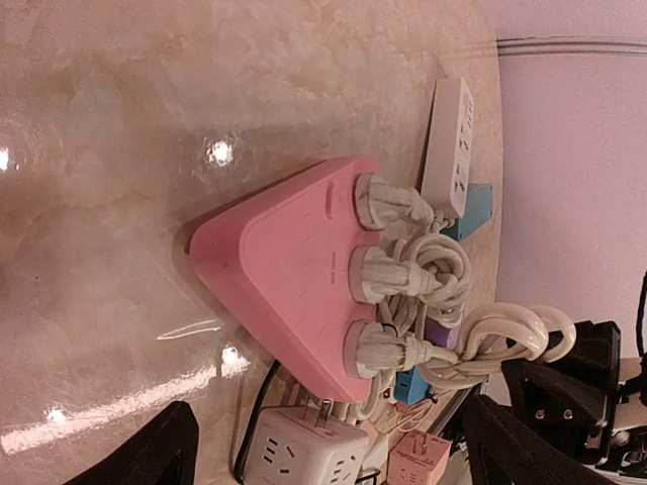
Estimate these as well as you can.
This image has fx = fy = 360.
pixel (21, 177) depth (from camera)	98 millimetres
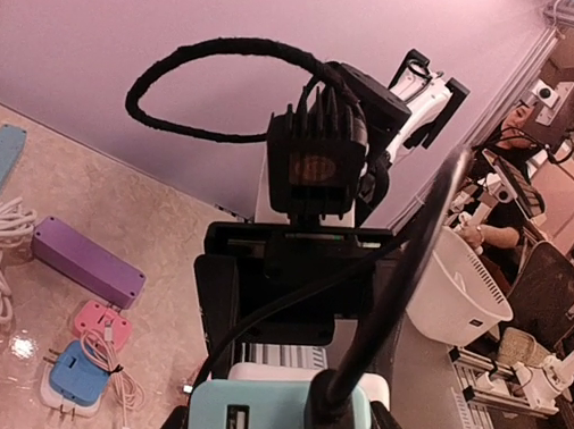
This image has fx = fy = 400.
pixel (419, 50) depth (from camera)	698 millimetres
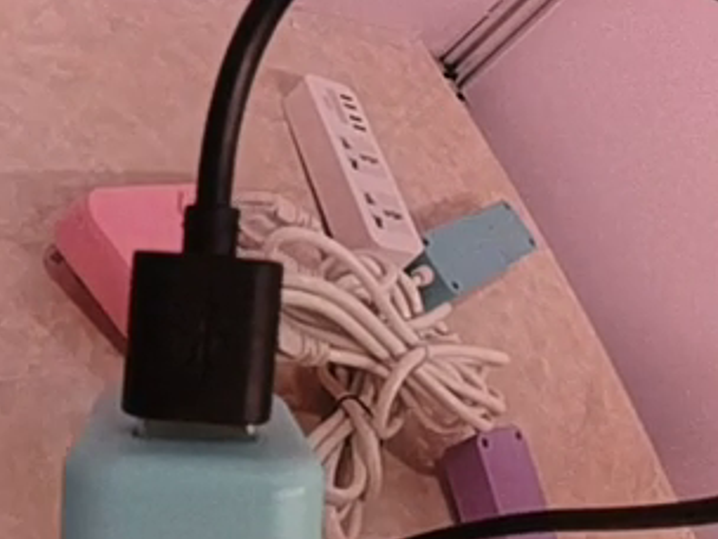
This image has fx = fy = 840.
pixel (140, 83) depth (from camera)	523 millimetres
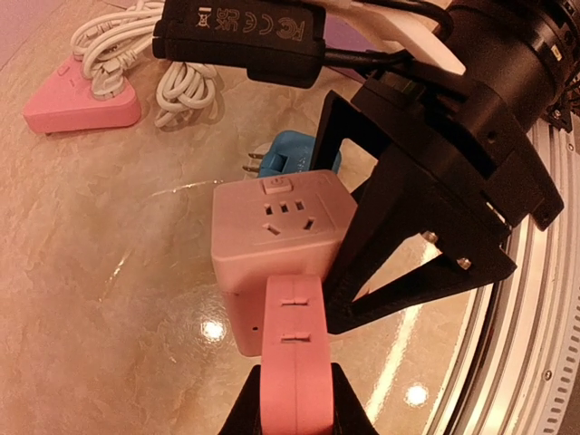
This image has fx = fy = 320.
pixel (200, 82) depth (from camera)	270 millimetres
